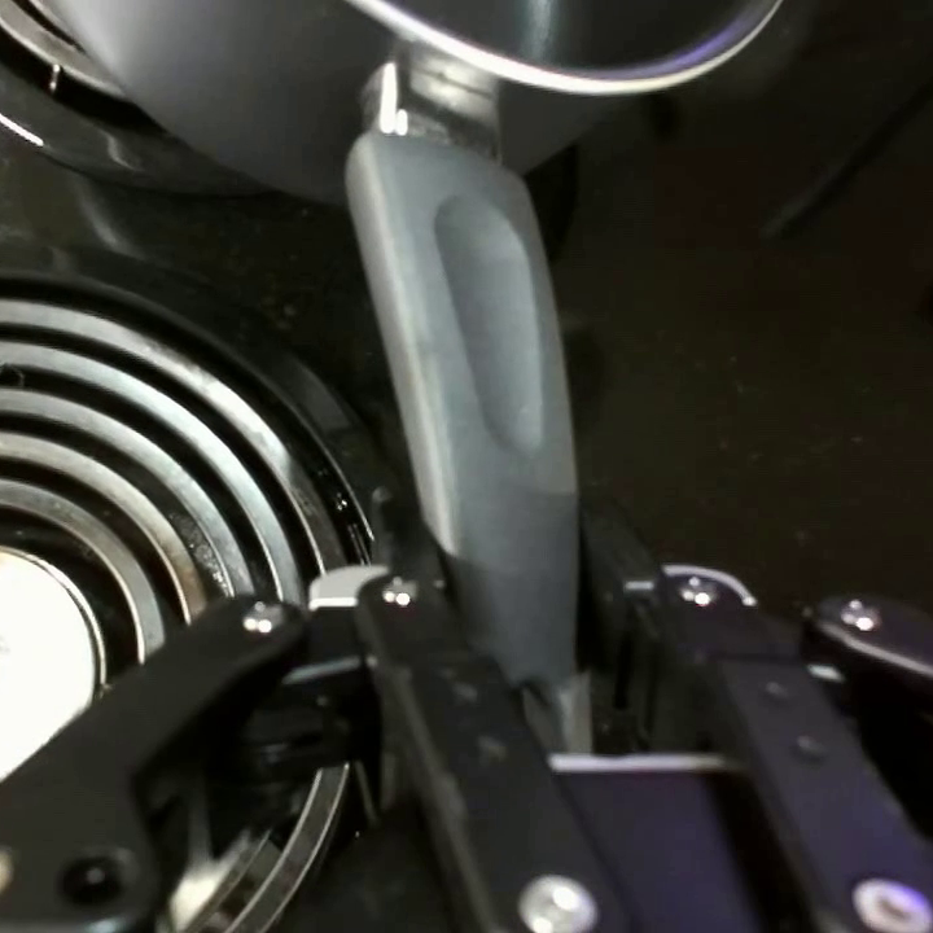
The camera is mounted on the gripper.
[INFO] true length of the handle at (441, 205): 98 millimeters
